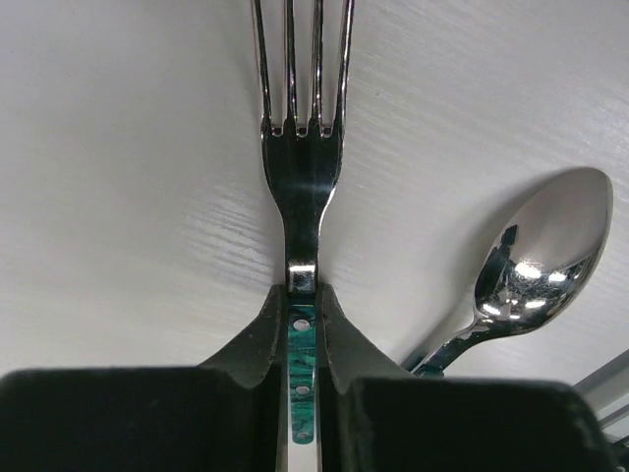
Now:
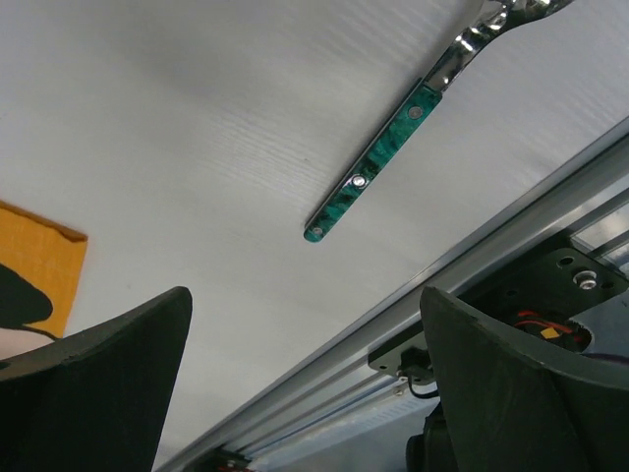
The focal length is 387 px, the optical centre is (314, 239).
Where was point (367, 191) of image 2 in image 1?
hidden
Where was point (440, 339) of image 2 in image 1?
on the gripper
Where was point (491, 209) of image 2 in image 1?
hidden
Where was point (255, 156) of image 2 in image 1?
hidden
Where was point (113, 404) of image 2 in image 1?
on the gripper
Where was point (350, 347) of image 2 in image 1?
out of view
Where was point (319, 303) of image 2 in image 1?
out of view
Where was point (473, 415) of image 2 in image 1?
on the gripper
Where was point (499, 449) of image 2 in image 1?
on the gripper
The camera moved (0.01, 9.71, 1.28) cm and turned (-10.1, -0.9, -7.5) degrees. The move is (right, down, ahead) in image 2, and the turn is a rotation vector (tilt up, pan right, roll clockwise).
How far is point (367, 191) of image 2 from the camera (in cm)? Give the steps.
Same point in image 1: hidden, so can't triangulate
Depth by eye ≈ 21.8 cm
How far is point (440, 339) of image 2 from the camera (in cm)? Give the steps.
Same point in image 1: it moves with the camera, so can't triangulate
Depth by eye ≈ 12.7 cm
